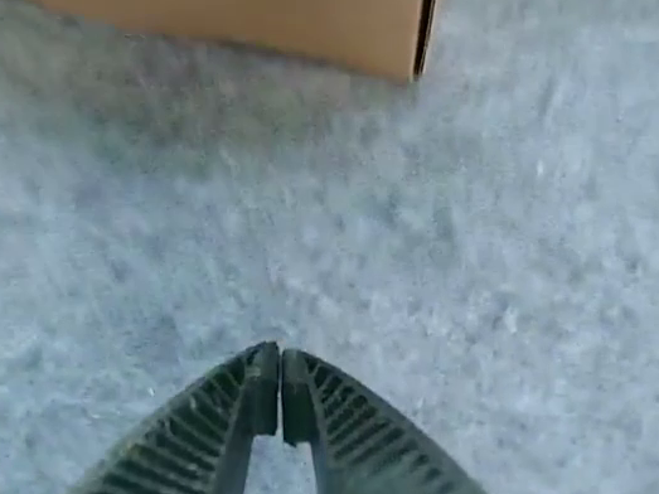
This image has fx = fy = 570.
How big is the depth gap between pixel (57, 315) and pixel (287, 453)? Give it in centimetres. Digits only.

2.4

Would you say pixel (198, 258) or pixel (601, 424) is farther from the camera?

pixel (198, 258)

